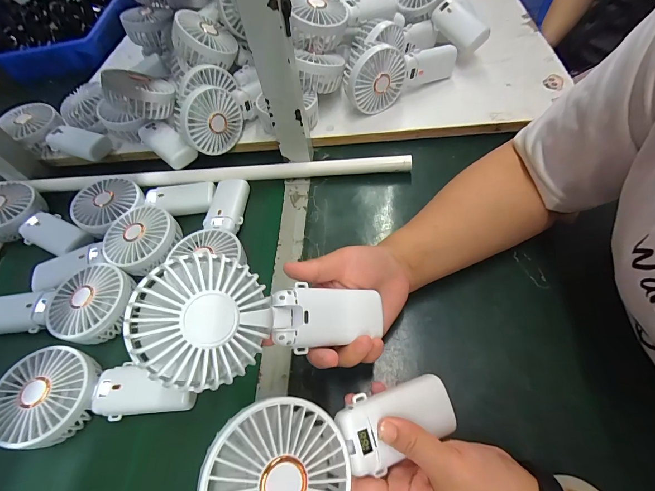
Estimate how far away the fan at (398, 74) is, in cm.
47.5
